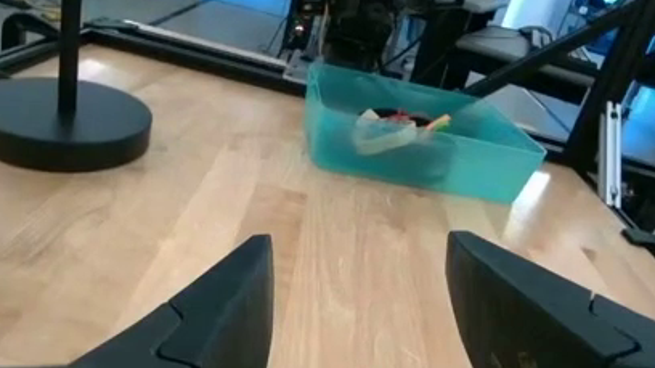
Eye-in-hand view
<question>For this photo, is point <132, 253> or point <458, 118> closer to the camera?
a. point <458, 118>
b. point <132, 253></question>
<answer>b</answer>
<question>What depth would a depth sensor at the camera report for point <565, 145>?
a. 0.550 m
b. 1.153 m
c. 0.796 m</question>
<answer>c</answer>
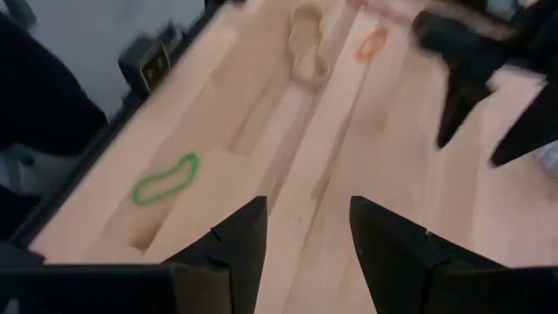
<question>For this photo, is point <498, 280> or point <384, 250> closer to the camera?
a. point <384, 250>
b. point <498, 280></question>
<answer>b</answer>
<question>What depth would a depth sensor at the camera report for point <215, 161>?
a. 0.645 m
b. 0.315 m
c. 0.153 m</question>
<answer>b</answer>
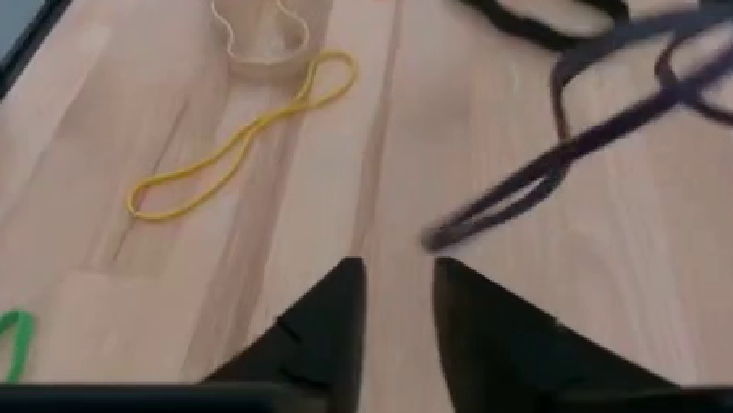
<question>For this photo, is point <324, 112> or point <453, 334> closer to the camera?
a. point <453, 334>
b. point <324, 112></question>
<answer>a</answer>
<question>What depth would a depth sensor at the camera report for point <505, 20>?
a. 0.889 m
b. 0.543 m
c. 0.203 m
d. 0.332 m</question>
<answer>d</answer>
